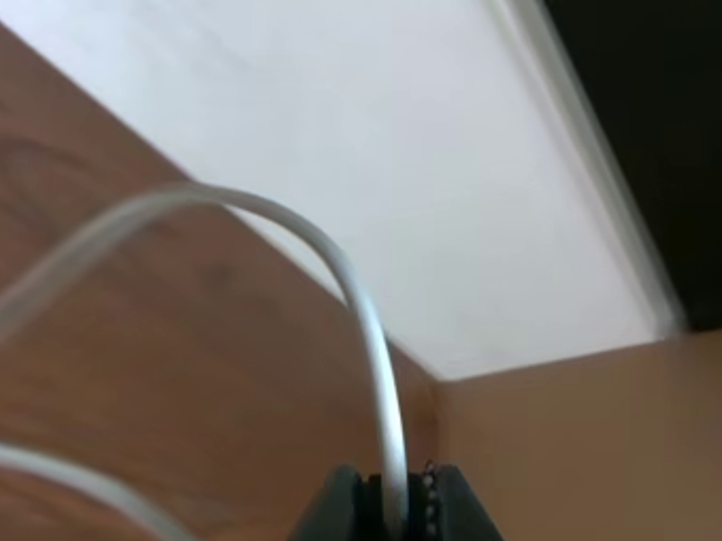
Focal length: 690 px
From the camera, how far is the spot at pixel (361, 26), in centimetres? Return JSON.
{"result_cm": 54.1}
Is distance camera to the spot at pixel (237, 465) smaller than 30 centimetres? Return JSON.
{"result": false}
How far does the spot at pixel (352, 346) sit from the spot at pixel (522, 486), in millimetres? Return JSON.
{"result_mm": 337}
